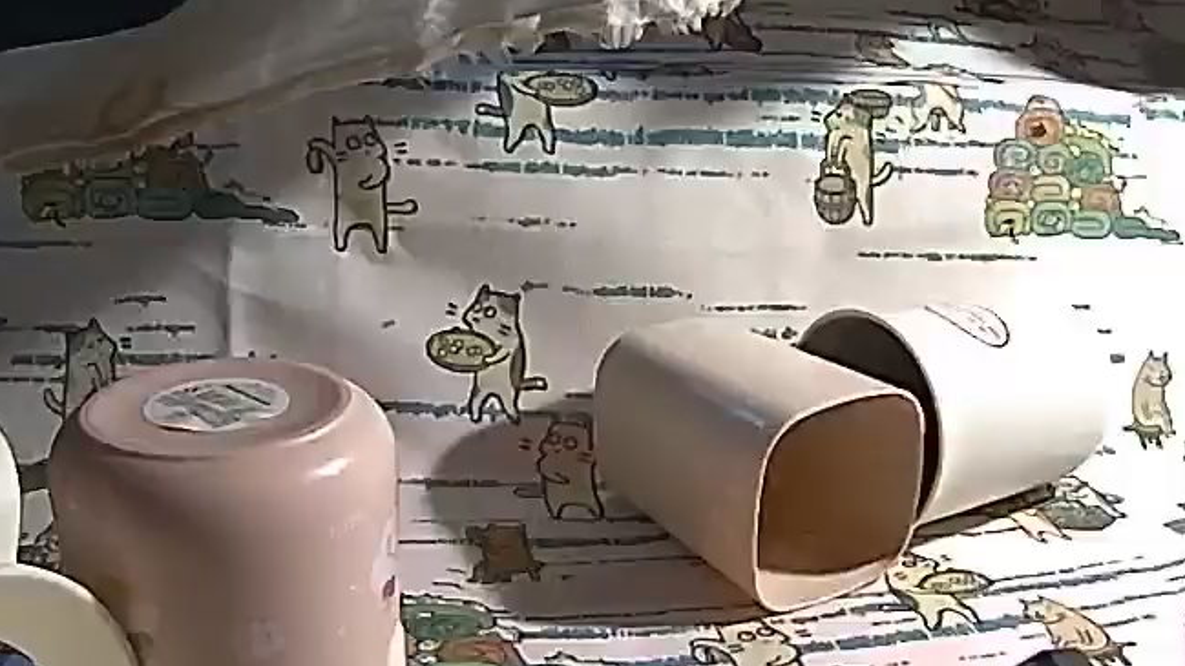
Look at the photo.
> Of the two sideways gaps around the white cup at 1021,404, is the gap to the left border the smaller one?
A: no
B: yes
A
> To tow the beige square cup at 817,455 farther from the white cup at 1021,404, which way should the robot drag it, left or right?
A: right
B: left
B
